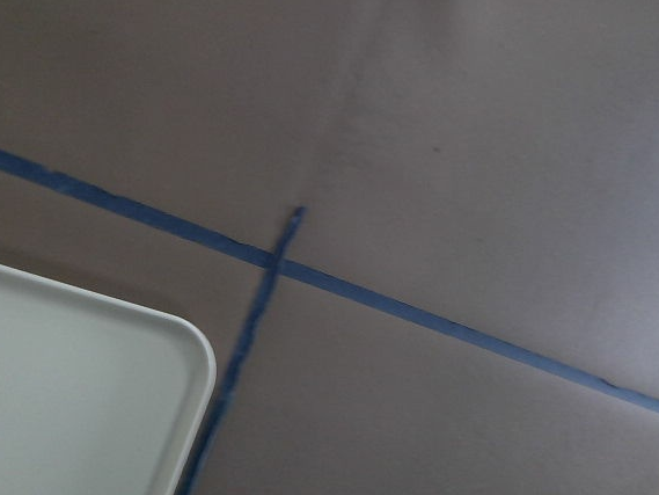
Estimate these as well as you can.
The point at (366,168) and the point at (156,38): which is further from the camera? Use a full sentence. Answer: When the point at (366,168) and the point at (156,38) are compared by camera distance, the farther is the point at (366,168).
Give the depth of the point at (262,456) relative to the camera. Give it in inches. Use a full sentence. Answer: Looking through the camera, the point at (262,456) is about 12.6 in away.
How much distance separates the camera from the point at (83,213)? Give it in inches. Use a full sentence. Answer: The camera sees the point at (83,213) at a depth of 11.1 in.
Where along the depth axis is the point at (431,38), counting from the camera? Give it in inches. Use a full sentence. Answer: The camera is separated from the point at (431,38) by 14.1 in.
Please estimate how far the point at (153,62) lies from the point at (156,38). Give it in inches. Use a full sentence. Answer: The point at (153,62) and the point at (156,38) are 0.5 in apart.
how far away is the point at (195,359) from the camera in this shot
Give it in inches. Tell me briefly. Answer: The scene depth at the point at (195,359) is 11.9 in.
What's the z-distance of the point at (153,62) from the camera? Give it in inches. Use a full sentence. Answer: Relative to the camera, the point at (153,62) sits at a depth of 11.5 in.
